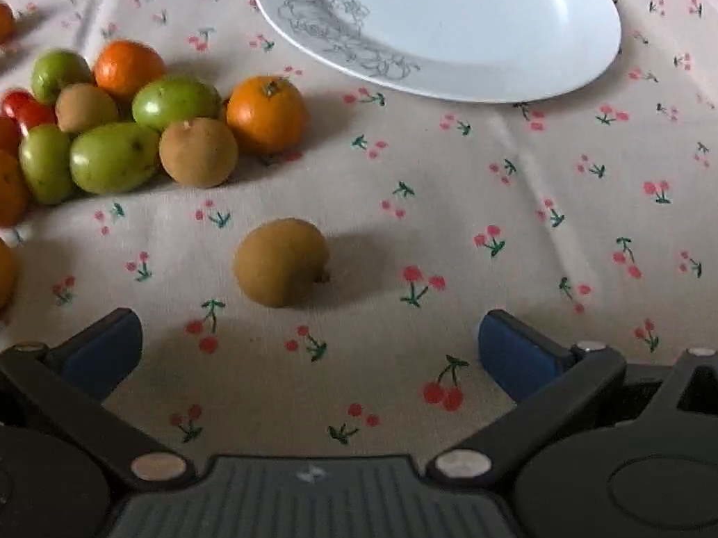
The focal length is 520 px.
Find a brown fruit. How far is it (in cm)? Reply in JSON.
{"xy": [280, 260], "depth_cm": 15.3}
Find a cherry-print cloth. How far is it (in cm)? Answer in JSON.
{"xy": [685, 200], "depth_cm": 18.1}
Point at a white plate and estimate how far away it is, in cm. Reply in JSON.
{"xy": [442, 3], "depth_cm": 26.4}
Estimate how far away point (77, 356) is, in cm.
9.5
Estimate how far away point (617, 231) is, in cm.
17.6
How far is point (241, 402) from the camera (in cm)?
14.6
